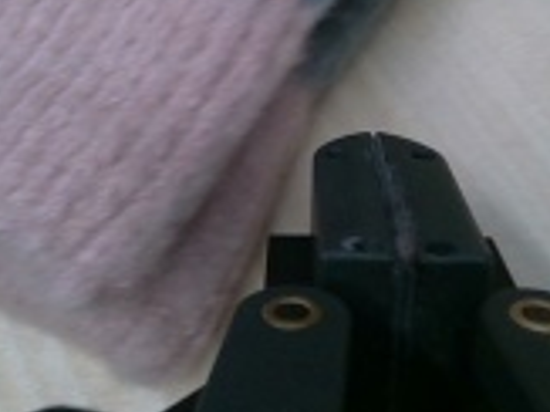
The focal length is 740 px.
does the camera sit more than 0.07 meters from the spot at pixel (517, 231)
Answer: yep
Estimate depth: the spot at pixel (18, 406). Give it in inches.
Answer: 4.9 inches
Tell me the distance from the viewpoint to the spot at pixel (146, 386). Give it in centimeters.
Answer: 12.0 centimeters
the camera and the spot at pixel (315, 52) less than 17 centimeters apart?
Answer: yep
